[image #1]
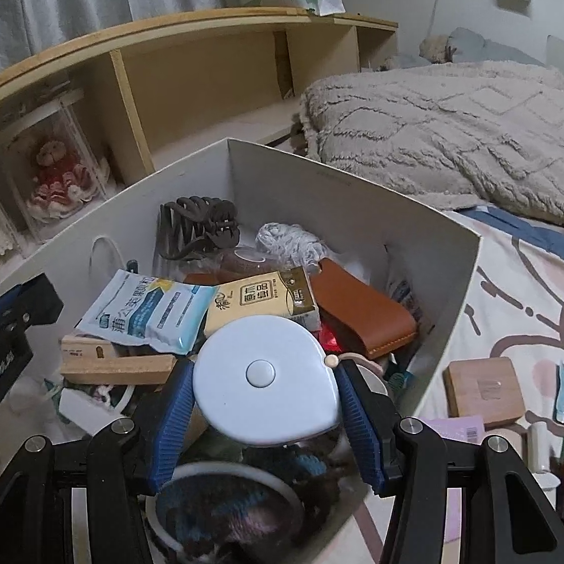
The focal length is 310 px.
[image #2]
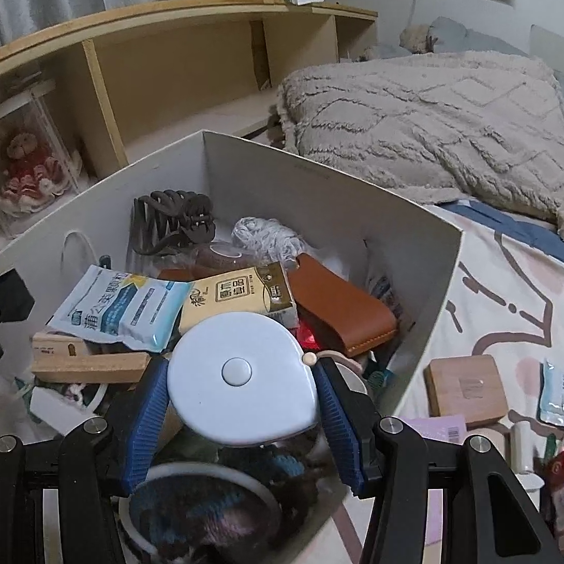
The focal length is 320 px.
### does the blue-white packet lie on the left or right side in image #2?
left

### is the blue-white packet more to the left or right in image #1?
left

